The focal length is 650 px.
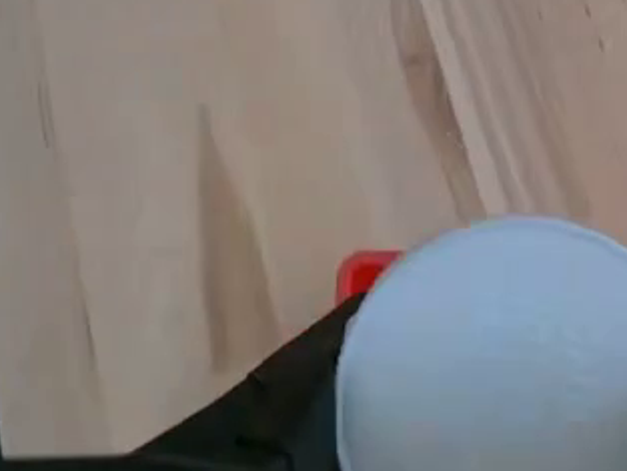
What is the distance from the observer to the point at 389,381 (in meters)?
0.08

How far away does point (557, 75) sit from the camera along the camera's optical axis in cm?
24.3

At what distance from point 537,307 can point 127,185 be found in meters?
0.26

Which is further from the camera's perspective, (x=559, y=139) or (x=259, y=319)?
(x=259, y=319)

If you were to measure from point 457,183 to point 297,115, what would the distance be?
75 millimetres

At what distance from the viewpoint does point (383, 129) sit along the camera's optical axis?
26.6 centimetres

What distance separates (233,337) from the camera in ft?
0.92

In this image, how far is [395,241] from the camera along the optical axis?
10.23 inches

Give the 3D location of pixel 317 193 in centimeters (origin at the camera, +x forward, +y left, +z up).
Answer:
(27.4, -0.3, 1.8)

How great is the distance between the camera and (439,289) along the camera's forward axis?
7.6 centimetres

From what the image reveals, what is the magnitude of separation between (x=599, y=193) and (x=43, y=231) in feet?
0.79

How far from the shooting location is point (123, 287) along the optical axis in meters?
0.30

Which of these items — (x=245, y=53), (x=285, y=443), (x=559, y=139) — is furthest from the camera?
(x=245, y=53)

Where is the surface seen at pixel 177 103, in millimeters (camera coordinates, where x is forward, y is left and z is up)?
(301, 58, 58)

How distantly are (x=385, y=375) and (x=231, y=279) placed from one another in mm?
210

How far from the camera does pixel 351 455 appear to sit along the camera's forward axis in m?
0.08

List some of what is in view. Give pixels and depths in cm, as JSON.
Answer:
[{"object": "pale wooden desk", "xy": [201, 85], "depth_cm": 29.8}]

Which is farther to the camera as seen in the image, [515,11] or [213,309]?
[213,309]
